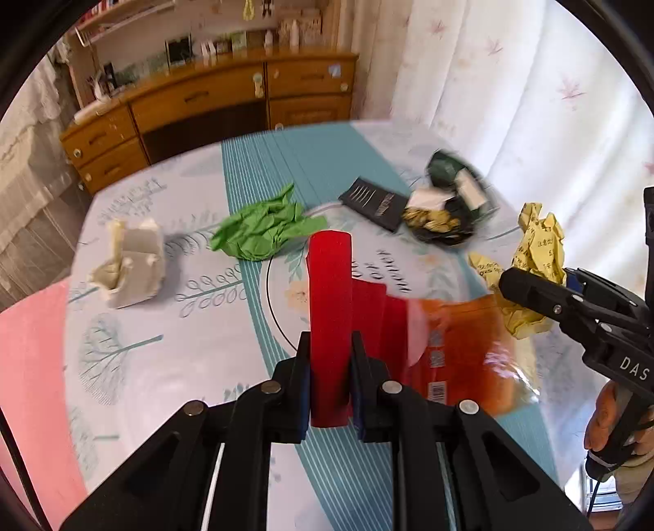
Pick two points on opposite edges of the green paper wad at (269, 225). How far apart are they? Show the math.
Physical size ≈ 8.3 cm
Edges: (222, 251), (304, 207)
Size in the image = √((304 - 222)² + (251 - 207)²) = 93 px
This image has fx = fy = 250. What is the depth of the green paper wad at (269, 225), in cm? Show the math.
Depth = focal length · physical size / size in the image = 250 · 8.3 / 93 = 22.3 cm
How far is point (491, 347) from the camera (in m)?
0.17
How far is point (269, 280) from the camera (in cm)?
22.2
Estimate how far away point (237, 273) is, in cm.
22.4
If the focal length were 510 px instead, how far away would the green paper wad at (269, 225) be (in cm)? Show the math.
Depth = focal length · physical size / size in the image = 510 · 8.3 / 93 = 45.5 cm
